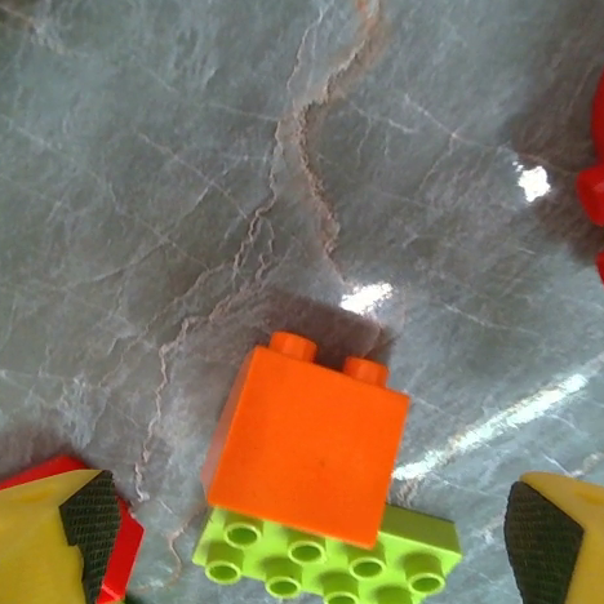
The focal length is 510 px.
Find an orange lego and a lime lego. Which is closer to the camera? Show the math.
Orange lego: at (309, 447), depth ≈ 9.1 cm
Lime lego: at (331, 563), depth ≈ 13.0 cm
Depths: 9.1 < 13.0
Answer: orange lego
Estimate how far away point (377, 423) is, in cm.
9.5
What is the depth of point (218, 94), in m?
0.082
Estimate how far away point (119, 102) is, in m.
0.083
